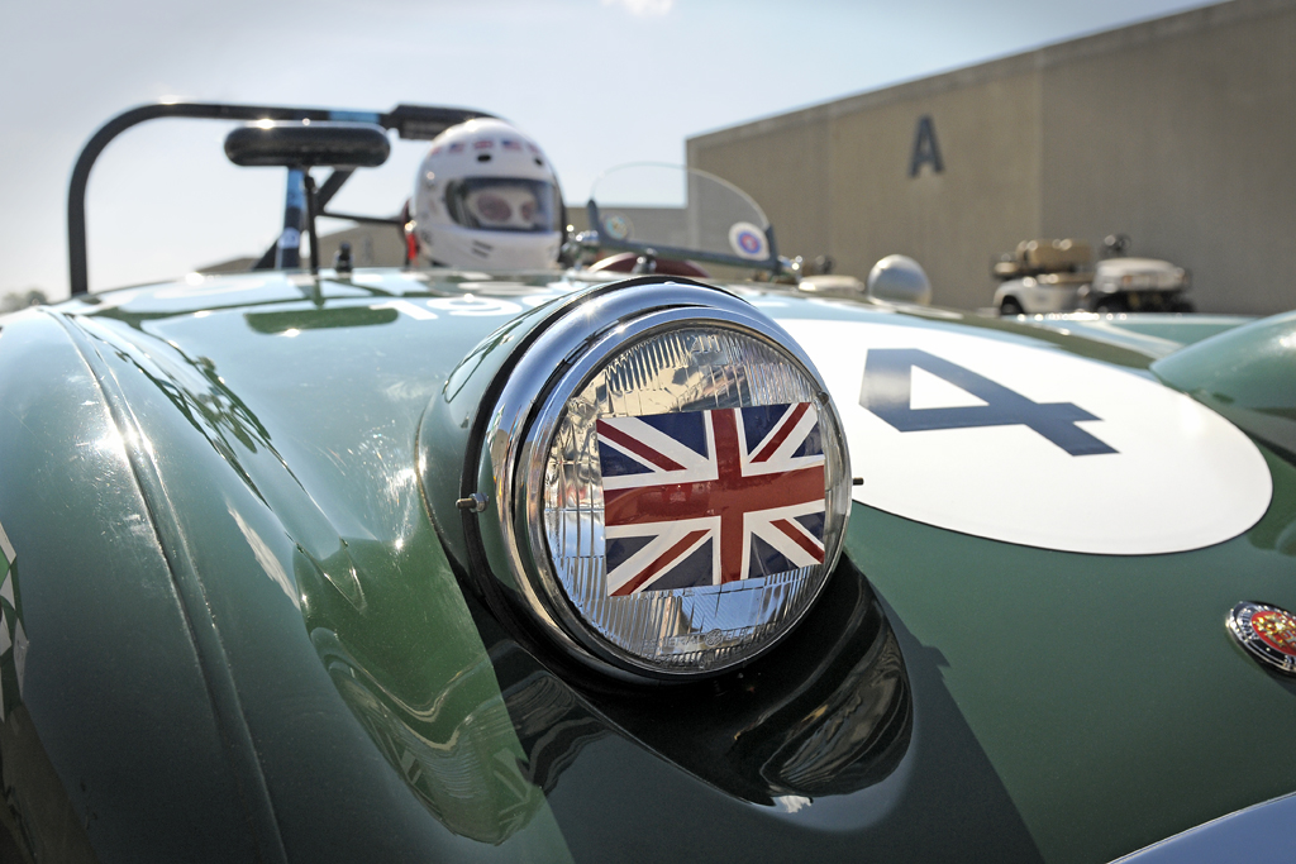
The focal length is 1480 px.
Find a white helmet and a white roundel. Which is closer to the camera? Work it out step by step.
White helmet: pixel (486, 200), depth ≈ 199.7 cm
White roundel: pixel (1033, 440), depth ≈ 103.7 cm
Comparison: 103.7 < 199.7
Closer: white roundel
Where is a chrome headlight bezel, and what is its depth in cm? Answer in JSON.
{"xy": [543, 419], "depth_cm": 81.8}
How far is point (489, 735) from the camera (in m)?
0.819
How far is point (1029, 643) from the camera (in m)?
0.891
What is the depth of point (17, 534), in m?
0.882
